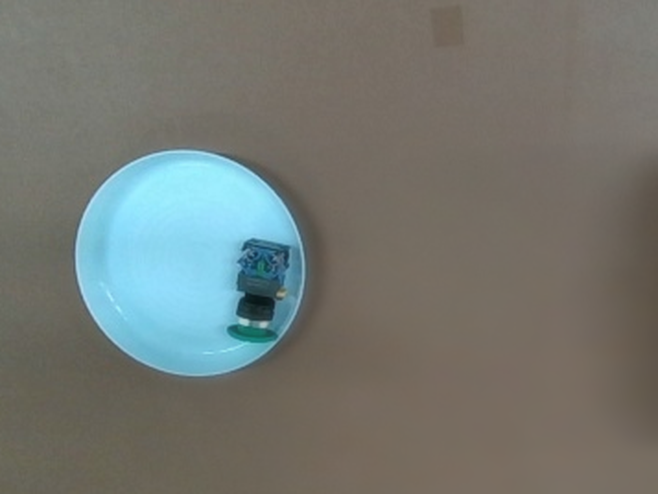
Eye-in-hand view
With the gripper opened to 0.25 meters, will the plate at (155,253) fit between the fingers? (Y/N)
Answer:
Y
